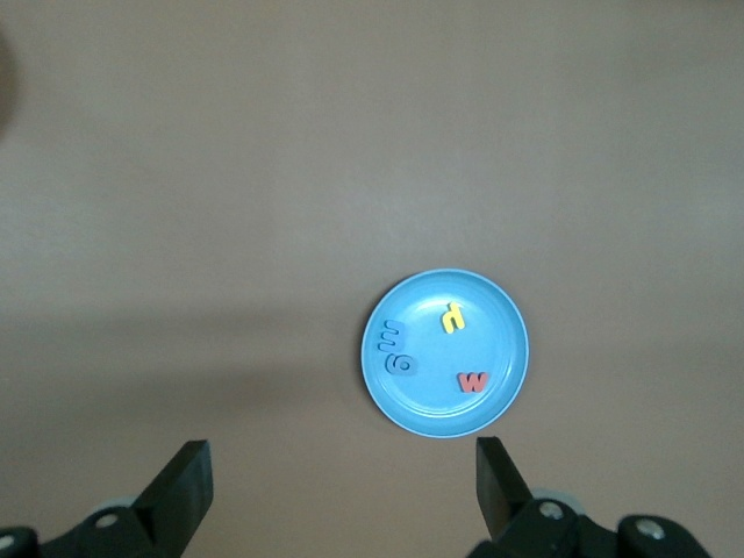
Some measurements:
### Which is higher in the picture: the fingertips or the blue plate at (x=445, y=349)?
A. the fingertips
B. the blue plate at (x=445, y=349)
B

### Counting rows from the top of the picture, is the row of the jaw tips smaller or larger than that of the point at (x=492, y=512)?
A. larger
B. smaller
B

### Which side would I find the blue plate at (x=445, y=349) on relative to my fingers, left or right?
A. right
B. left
A

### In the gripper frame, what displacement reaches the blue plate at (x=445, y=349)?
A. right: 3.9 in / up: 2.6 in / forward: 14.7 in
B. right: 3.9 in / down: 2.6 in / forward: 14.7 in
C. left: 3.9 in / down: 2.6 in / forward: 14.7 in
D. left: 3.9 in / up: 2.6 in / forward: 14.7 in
B

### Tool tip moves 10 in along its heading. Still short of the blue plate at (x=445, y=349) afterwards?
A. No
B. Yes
B

